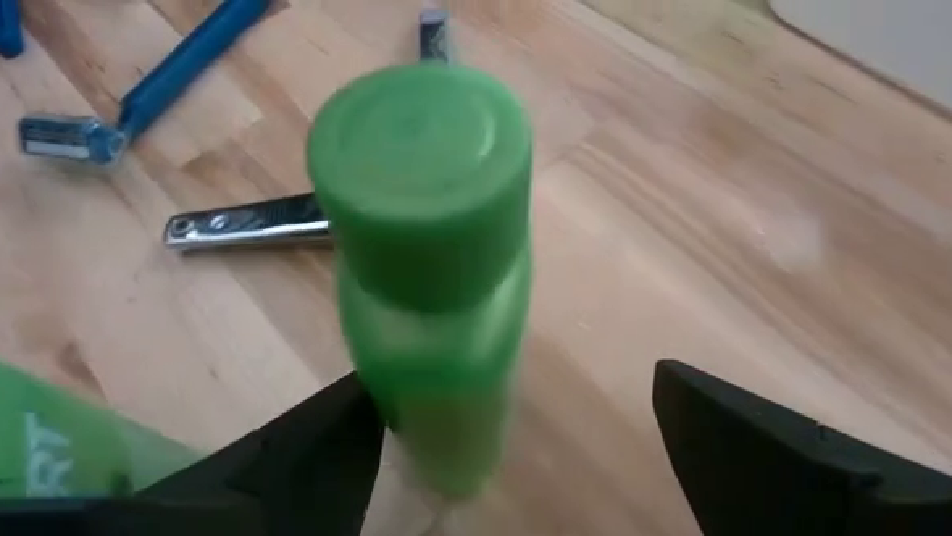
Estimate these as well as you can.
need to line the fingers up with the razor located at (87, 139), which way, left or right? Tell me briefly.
From what I can see, left.
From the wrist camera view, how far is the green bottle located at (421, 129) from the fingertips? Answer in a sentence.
It's 6.8 cm.
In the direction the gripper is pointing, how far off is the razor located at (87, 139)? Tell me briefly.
About 7.4 cm along the axis.
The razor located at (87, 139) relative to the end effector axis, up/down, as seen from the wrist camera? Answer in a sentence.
Move 4.3 cm up.
